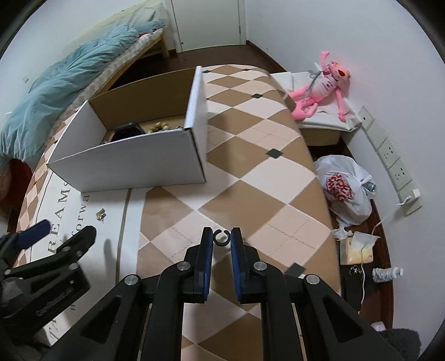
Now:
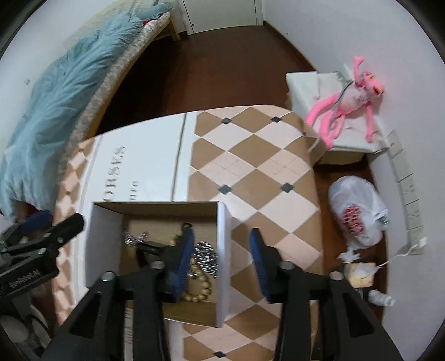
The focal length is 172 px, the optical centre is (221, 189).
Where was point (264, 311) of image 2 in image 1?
[253, 189]
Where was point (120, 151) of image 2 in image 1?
hidden
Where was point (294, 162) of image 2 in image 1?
[262, 85]
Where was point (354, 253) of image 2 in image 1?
[346, 230]
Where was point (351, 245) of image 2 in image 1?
[341, 221]
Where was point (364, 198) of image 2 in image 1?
[346, 168]
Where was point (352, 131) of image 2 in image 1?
[325, 113]
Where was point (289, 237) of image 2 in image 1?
[265, 121]
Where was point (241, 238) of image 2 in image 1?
[218, 122]
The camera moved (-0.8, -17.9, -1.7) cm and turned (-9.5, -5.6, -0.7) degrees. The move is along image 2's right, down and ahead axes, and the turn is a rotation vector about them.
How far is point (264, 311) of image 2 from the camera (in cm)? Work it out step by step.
In image 1: (253, 189)
Lens distortion: too large to triangulate
Depth by eye ~ 16.9 cm
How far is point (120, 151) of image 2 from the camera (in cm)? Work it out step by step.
In image 1: hidden, so can't triangulate
Depth by eye ~ 29.5 cm
